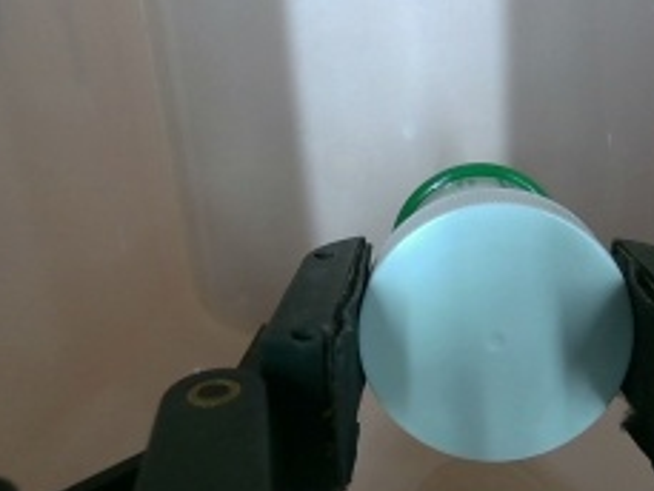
I'd like the distance from the camera to point (15, 184).
Answer:
0.185 m
Depth estimate for point (546, 421), please.
Answer:
0.085 m
Range to point (184, 335)?
Answer:
0.193 m
Guess how far point (458, 95) is from the lens.
Answer:
0.162 m
What's the distance from my viewpoint to point (252, 306)?
Answer:
0.187 m
So how far away from us is point (38, 255) in this picture?
Answer:
0.191 m
Estimate the distance that separates point (15, 184) and point (458, 95).
Answer:
0.123 m
